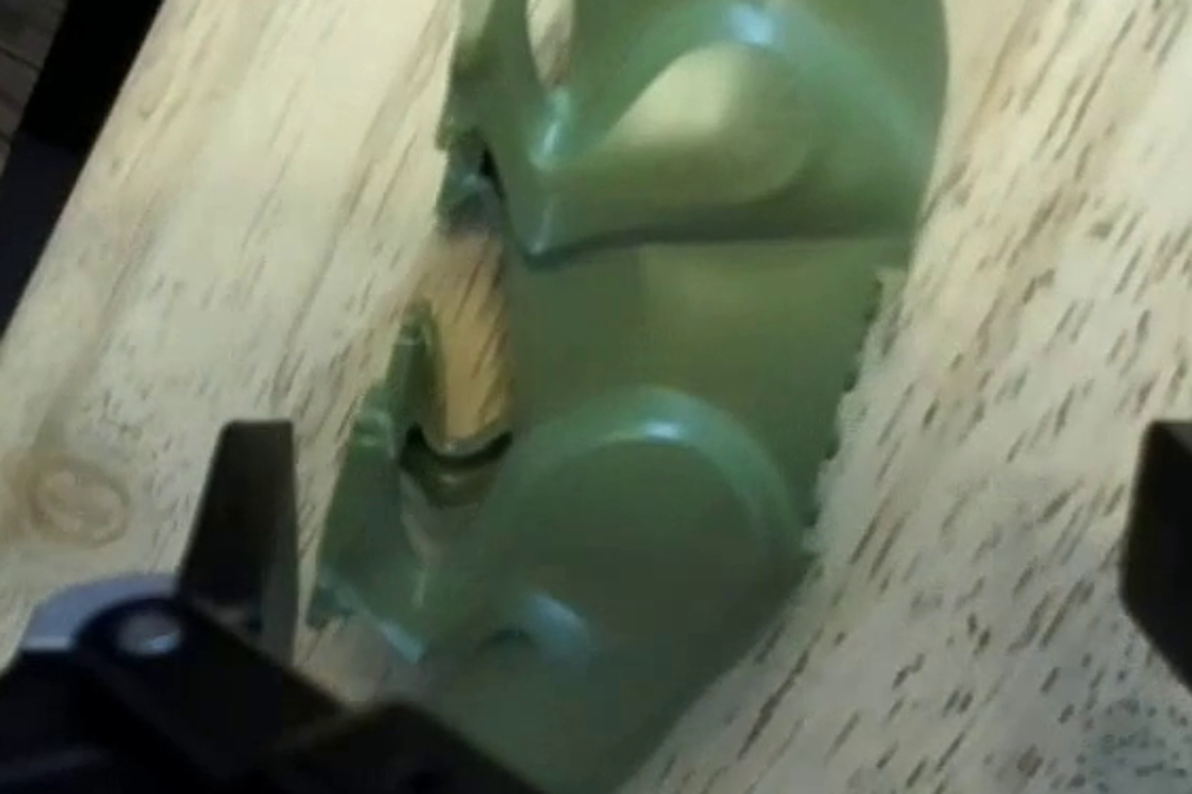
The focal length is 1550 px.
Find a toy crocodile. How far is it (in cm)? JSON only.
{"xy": [572, 549], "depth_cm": 17.0}
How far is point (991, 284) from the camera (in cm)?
20.1
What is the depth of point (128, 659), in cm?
11.1
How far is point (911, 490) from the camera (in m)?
0.203
